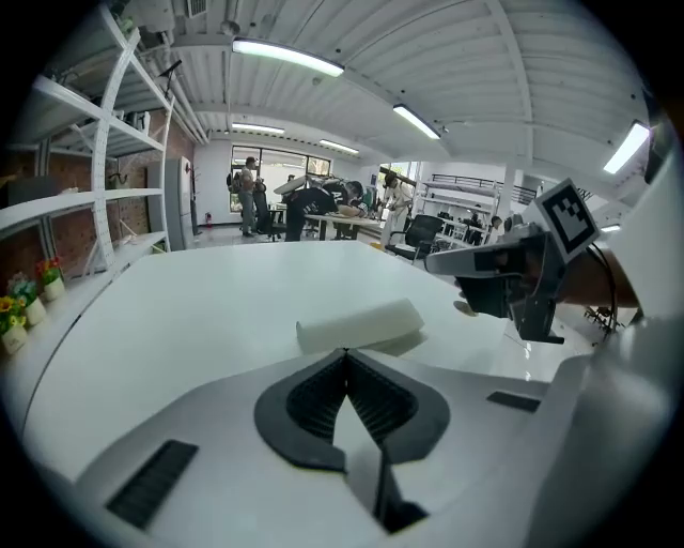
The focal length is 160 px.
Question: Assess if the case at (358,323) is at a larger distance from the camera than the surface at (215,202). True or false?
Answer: False.

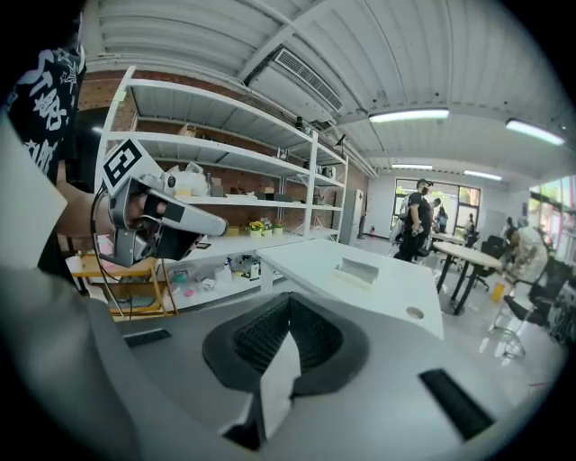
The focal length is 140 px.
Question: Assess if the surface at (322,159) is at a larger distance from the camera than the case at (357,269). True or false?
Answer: True.

